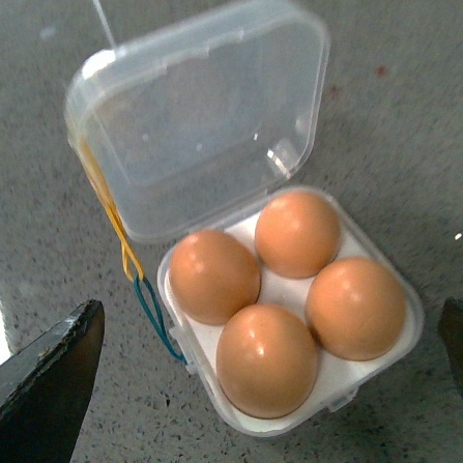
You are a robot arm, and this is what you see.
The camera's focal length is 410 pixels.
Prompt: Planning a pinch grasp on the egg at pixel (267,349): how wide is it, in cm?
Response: approximately 3.9cm

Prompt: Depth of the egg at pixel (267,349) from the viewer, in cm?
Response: approximately 15.3cm

